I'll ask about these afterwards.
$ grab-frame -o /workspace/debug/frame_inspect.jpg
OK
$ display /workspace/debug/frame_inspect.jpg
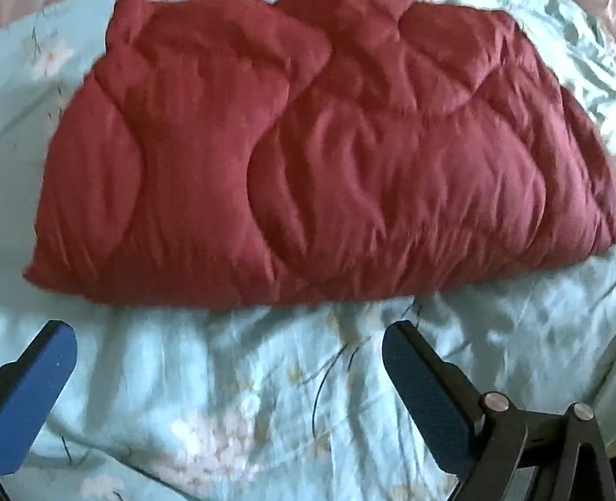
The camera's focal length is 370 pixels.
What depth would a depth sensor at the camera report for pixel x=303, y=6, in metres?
0.283 meters
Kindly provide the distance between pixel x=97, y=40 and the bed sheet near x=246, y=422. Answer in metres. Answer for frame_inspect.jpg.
0.477 meters
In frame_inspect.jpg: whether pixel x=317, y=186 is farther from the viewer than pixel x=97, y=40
no
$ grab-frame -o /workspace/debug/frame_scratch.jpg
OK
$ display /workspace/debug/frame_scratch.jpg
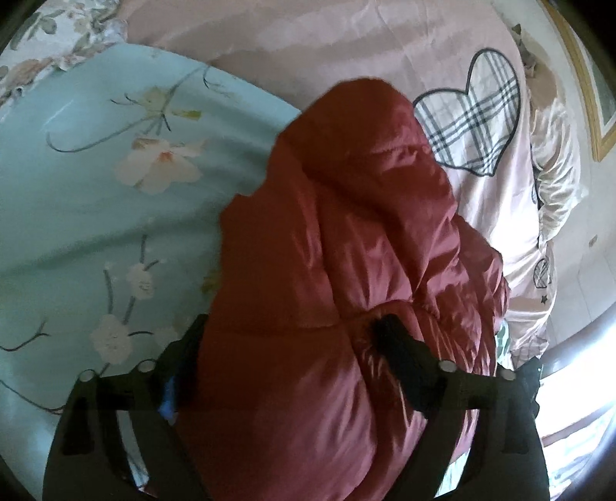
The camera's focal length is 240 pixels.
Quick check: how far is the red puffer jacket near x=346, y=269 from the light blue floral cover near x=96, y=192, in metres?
0.169 meters
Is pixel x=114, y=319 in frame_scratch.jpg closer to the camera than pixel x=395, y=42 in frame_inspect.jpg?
yes
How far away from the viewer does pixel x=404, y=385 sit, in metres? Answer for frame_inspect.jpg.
0.100 meters
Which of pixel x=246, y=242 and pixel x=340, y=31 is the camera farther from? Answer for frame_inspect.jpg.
pixel x=340, y=31
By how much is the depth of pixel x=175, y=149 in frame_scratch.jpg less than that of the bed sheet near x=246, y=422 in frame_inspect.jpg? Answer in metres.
0.055 meters
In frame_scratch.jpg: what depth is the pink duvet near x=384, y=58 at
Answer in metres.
0.173 meters
